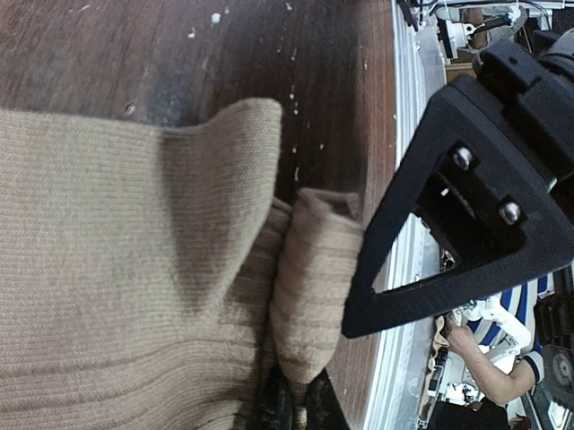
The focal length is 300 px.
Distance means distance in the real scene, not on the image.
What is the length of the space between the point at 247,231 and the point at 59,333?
45mm

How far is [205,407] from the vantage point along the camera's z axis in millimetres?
71

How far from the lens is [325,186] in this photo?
5.08 inches

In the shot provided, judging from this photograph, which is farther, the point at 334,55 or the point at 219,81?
the point at 334,55

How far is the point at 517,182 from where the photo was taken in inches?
2.65

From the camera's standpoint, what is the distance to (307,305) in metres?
0.082

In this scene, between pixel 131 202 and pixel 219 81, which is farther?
pixel 219 81

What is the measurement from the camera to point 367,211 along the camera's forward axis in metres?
0.175

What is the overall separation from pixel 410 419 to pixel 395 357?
12.06 inches

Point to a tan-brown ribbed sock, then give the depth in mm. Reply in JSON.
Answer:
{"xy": [117, 270], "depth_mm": 53}

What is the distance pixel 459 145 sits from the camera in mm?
77

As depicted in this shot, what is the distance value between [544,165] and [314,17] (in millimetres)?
114

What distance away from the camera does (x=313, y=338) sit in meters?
0.082

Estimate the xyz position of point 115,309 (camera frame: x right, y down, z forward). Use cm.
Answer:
(-3.6, 1.7, 5.2)

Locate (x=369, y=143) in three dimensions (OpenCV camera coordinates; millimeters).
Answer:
(45, -49, 176)

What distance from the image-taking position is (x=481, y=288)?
0.246 ft

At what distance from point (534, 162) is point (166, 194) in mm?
99
